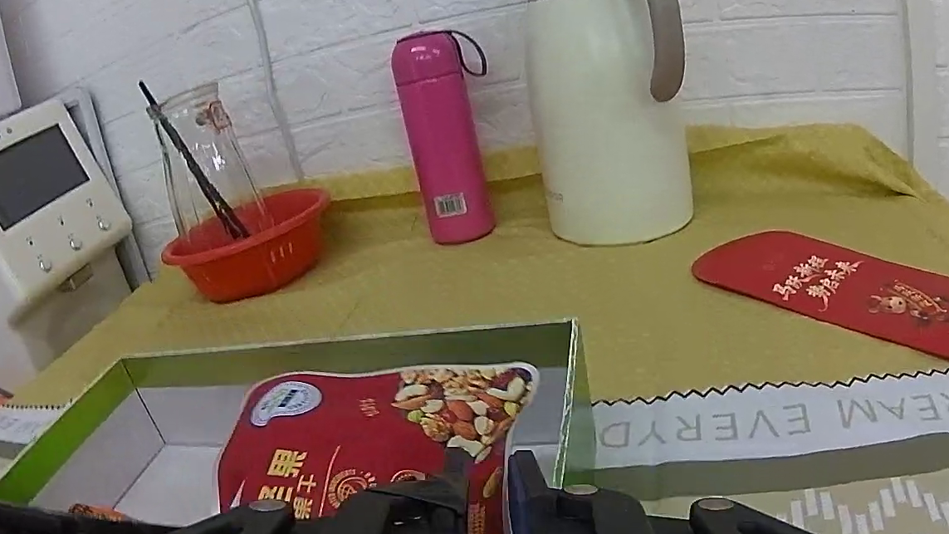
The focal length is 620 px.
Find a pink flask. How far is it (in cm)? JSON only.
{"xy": [430, 66], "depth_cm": 52.9}
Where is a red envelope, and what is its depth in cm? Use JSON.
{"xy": [937, 314], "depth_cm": 30.9}
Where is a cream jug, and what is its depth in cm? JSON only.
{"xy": [605, 48], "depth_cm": 44.8}
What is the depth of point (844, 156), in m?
0.509
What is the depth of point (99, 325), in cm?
61.4
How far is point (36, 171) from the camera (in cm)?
61.9
